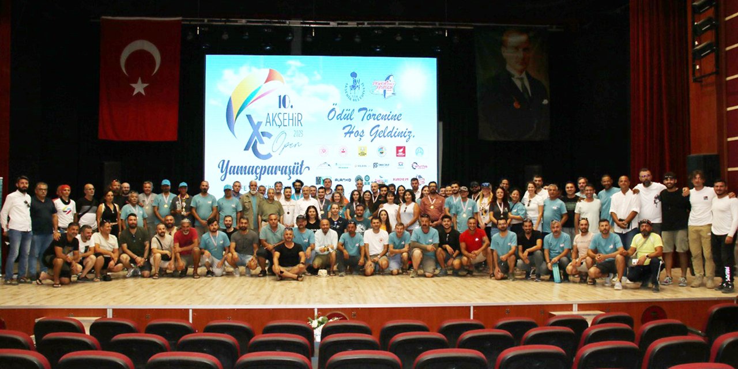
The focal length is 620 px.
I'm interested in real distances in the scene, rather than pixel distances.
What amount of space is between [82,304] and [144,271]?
2.48 m

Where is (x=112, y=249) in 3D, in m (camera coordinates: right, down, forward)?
(-3.72, 0.95, 8.96)

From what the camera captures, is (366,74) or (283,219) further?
(366,74)

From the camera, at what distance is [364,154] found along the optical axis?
12484 millimetres

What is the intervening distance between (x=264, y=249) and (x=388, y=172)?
12.9ft

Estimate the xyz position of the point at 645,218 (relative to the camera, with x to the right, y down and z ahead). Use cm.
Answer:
(373, 46, 837)

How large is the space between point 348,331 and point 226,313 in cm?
280

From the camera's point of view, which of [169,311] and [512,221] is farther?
[512,221]

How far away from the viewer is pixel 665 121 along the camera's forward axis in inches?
388

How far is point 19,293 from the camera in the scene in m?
7.65

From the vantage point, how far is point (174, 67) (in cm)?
1202

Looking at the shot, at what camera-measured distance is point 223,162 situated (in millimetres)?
12336

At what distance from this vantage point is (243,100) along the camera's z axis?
40.7 feet

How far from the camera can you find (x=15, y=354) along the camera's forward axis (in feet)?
9.31

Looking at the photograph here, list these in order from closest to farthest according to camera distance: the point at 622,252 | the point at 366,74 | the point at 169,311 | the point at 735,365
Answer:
the point at 735,365 < the point at 169,311 < the point at 622,252 < the point at 366,74

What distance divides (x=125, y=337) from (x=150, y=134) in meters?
9.33

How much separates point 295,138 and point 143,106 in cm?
300

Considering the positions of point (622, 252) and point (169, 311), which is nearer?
point (169, 311)

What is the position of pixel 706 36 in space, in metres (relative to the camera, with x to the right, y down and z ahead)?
(4.73, -2.07, 8.69)

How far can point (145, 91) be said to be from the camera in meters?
12.0

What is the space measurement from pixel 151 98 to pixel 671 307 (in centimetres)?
966

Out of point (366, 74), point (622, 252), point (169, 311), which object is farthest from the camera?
point (366, 74)

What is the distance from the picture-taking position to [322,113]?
41.1 ft
